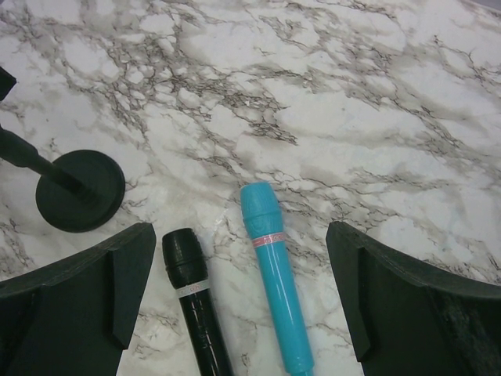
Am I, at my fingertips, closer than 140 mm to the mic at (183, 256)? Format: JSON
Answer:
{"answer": false}
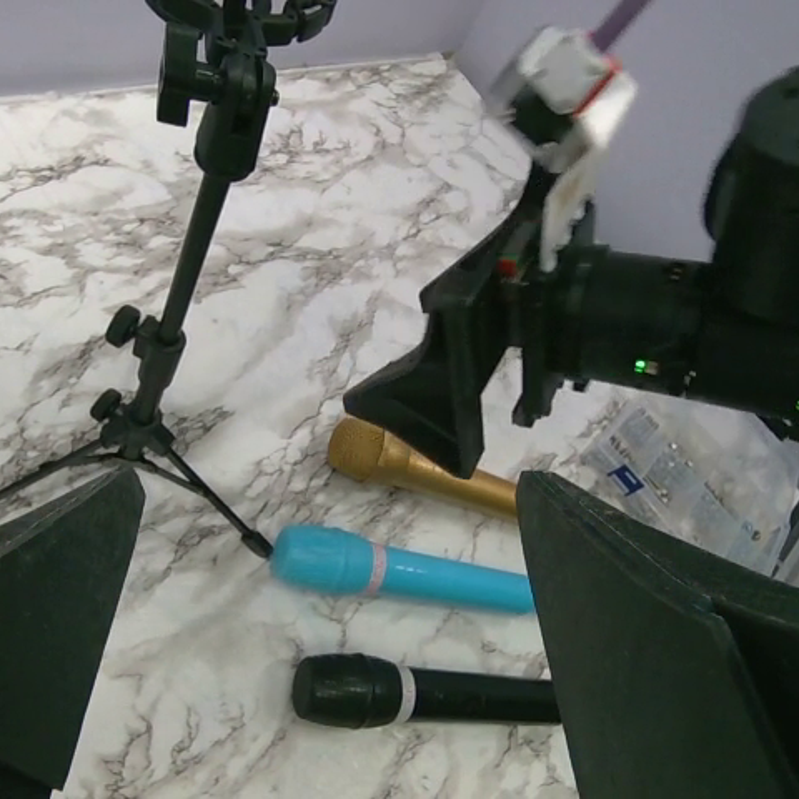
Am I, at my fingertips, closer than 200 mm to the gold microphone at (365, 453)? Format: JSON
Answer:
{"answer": false}
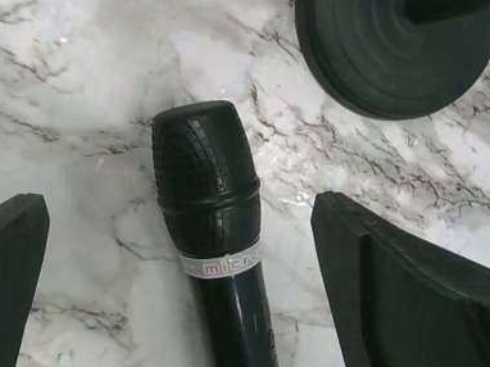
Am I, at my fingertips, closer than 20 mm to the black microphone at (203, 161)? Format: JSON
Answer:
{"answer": false}
